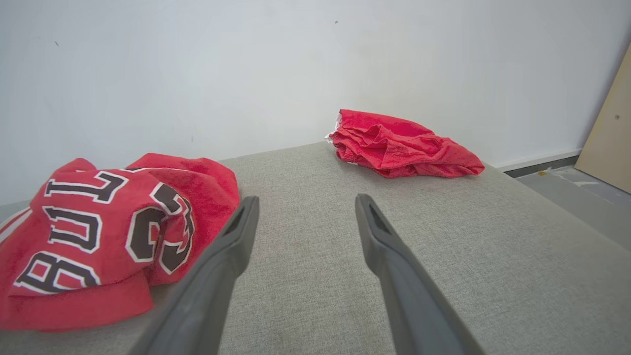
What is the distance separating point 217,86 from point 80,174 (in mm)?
430

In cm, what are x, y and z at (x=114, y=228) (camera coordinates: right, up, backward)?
(-13.2, -2.2, -15.3)

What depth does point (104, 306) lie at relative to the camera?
0.508 ft

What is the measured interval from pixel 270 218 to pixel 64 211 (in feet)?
0.540

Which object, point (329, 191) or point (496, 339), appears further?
point (329, 191)

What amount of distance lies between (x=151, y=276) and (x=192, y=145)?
1.550 ft

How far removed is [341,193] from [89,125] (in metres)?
0.607

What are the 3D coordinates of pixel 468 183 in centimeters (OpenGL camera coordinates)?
(18.8, 1.4, -28.8)

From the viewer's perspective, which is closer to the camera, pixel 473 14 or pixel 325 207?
pixel 325 207

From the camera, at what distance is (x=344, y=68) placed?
0.556 m

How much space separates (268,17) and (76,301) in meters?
0.553

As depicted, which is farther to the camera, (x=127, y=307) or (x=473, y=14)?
(x=473, y=14)

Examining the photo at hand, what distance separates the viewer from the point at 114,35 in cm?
44.9

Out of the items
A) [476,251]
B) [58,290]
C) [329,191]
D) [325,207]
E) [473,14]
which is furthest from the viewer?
[473,14]

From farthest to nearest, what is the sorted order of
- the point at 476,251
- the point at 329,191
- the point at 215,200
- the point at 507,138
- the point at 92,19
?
1. the point at 507,138
2. the point at 92,19
3. the point at 329,191
4. the point at 215,200
5. the point at 476,251

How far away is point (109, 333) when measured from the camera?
0.174 m

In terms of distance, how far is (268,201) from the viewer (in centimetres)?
29.1

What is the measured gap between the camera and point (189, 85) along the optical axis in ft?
1.695

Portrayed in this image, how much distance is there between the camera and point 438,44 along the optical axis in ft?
1.838

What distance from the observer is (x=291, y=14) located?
1.595ft

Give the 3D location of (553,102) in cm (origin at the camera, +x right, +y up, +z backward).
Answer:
(73.3, 28.6, -69.4)

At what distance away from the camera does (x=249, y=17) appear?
0.477 metres

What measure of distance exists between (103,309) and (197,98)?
496 mm
